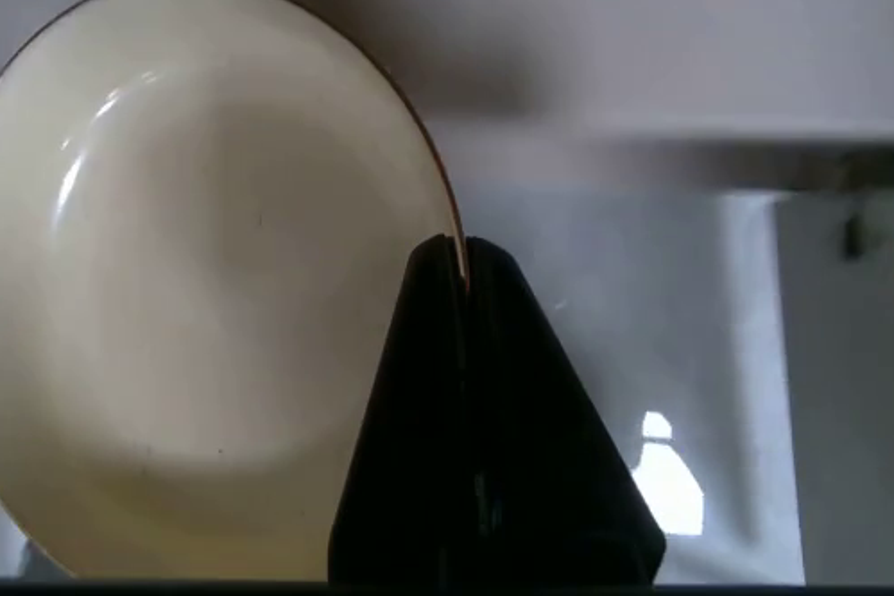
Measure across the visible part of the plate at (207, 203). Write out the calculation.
Physical size ≈ 14.8 cm
Endpoints: (61, 562), (289, 3)
Size in pixels = √((289 − 61)² + (562 − 3)²) = 604 px
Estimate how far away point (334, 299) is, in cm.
16.0
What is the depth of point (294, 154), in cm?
15.4
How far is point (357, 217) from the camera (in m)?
0.153
